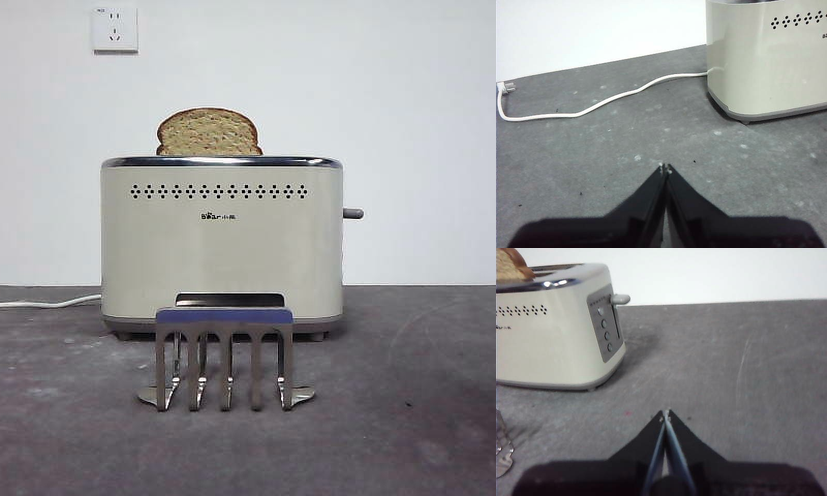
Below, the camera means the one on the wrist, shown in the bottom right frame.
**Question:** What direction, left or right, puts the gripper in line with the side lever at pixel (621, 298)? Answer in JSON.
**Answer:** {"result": "left"}

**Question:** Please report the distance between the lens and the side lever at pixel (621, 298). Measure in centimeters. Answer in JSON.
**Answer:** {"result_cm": 37.4}

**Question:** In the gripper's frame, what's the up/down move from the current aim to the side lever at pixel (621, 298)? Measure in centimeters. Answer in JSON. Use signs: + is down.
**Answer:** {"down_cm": -4.5}

